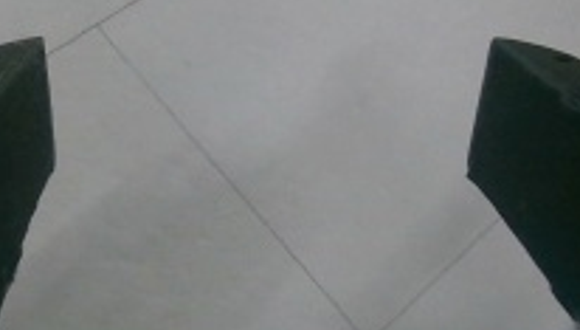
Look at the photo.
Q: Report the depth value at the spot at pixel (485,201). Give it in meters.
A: Roughly 0.14 meters.
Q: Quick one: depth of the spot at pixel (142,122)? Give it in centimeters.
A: It's roughly 13 centimeters from the lens.
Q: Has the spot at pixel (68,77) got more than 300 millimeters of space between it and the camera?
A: no
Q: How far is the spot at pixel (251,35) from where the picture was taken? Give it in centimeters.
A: I'd say 15 centimeters.
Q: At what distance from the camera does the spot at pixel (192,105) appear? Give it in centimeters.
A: 14 centimeters or so.
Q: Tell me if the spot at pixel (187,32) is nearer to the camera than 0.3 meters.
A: yes
